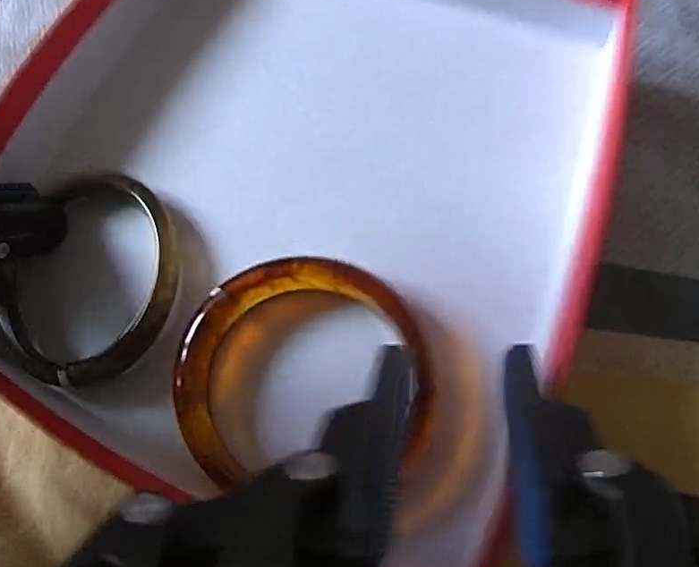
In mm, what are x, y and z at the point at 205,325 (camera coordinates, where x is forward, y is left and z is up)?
(160, 43, -13)

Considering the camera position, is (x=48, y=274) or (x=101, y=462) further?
(x=48, y=274)

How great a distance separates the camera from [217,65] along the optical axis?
0.204 m

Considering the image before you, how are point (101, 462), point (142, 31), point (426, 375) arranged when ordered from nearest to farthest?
1. point (101, 462)
2. point (426, 375)
3. point (142, 31)

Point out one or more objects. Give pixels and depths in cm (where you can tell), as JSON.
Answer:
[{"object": "amber bangle", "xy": [284, 273]}, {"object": "white floor", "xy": [367, 78], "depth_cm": 20.0}, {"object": "dark brown bangle", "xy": [167, 260]}]

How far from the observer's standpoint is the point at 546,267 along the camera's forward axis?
16.9 cm

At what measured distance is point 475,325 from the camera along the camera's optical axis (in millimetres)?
164

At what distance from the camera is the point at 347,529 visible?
0.075 m

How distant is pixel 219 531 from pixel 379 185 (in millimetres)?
131

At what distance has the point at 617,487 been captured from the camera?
71mm

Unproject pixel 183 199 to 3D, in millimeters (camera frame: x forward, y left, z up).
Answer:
(185, 59, 27)

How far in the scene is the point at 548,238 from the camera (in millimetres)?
173

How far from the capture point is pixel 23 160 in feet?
0.603

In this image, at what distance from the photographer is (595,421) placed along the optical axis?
14.9cm

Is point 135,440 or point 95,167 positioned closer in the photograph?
point 135,440

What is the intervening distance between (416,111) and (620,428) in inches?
5.15

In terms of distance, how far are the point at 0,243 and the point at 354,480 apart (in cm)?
14.8

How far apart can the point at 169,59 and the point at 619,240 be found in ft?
0.616
